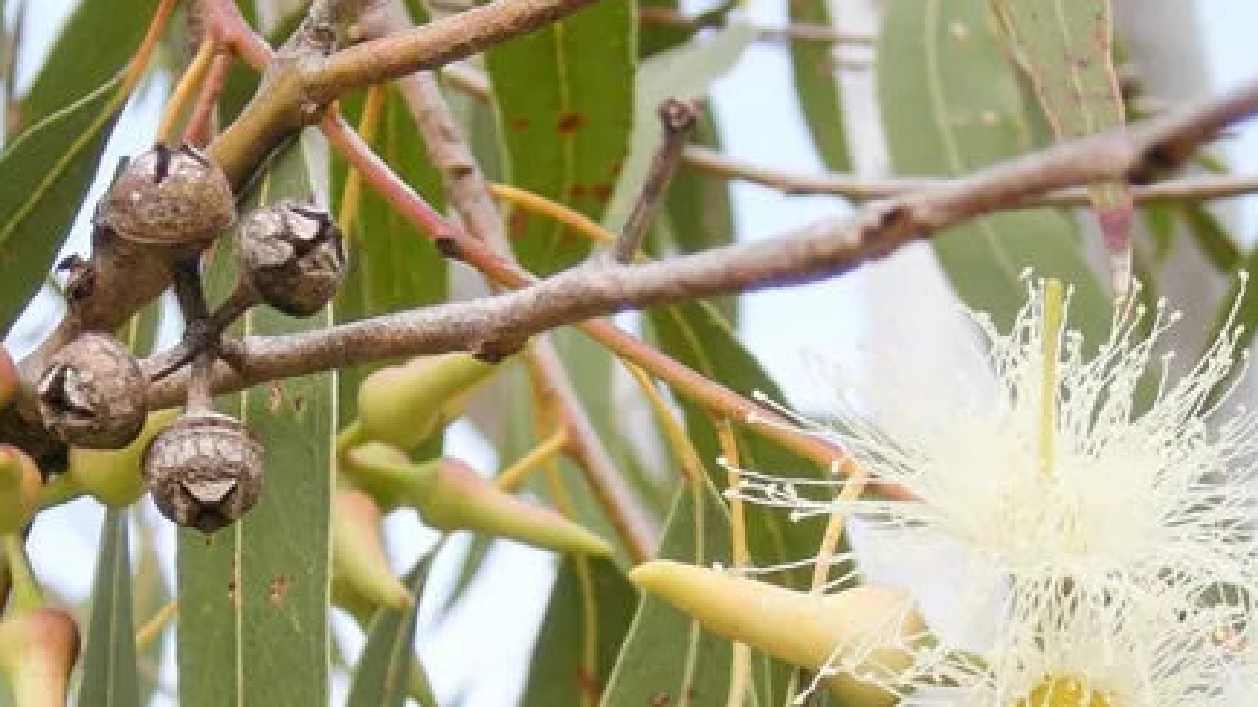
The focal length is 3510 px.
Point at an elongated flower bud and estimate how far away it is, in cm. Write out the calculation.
Pixel: (801, 627)
Edges: (633, 572), (911, 662)
Size in the image = sqrt((911 - 633)**2 + (662 - 572)**2) = 292 px
Physical size ~ 1.5 cm
Depth = focal length * physical size / size in the image = 3510 * 1.5 / 292 = 18.0 cm
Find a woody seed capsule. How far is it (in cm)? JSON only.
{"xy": [169, 204], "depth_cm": 17.8}
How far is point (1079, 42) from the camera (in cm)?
22.5
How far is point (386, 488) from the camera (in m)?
0.218
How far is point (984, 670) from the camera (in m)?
0.191
